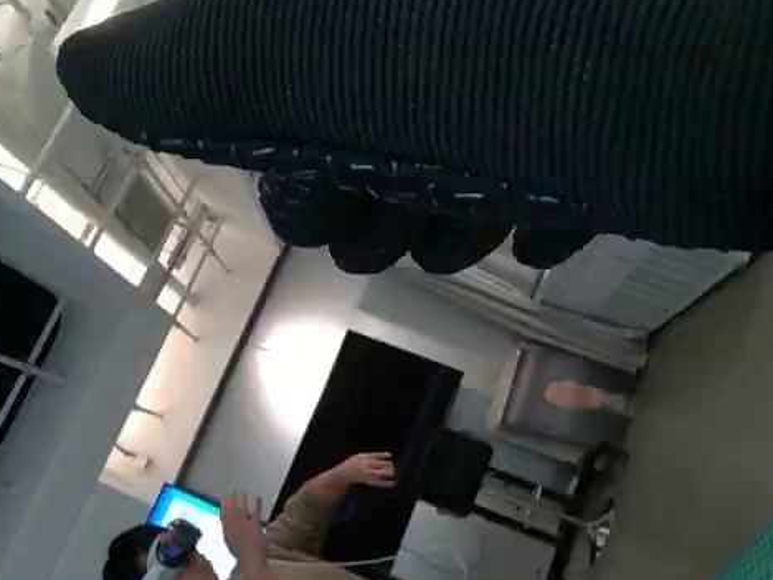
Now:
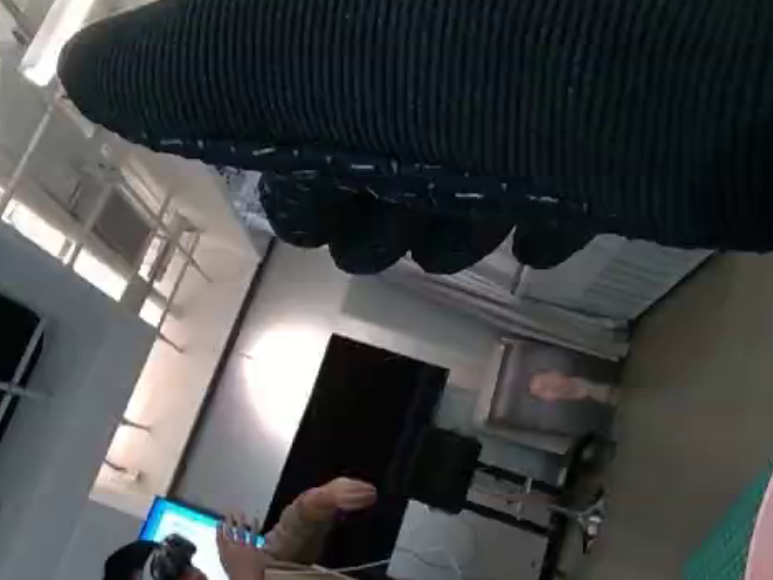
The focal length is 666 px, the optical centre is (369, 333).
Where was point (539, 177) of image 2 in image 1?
on the gripper
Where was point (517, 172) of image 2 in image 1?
on the gripper
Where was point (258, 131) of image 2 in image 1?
on the gripper
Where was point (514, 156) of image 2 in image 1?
on the gripper
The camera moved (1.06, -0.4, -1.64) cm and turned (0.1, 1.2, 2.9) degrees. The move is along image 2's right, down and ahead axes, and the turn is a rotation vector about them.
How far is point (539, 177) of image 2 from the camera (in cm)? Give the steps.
Same point in image 1: it moves with the camera, so can't triangulate
Depth ≈ 7.0 cm
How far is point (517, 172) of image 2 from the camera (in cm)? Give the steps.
Same point in image 1: it moves with the camera, so can't triangulate
Depth ≈ 7.0 cm
